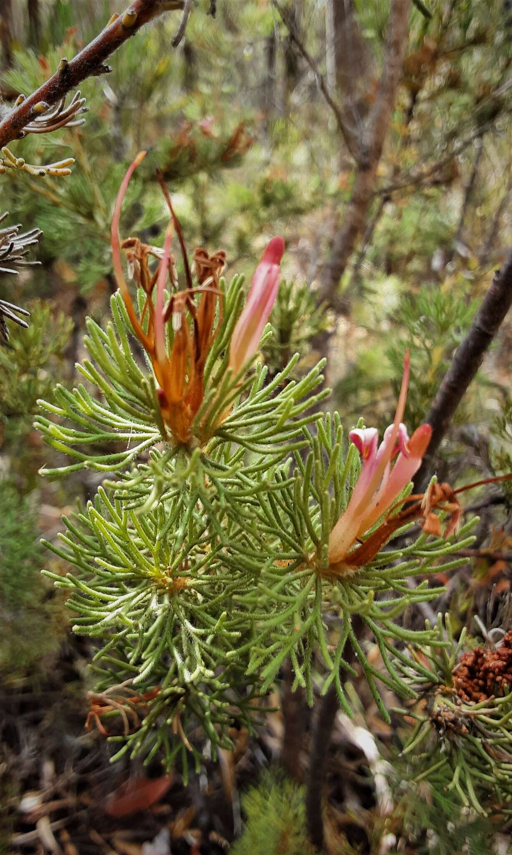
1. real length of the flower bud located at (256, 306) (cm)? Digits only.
2.4
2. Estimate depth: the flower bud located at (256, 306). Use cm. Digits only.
10.5
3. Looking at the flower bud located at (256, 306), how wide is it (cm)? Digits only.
0.4
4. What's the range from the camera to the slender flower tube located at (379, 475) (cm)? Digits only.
11.3
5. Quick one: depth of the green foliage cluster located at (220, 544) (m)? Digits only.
0.118
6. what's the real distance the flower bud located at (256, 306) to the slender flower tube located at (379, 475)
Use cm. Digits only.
3.7
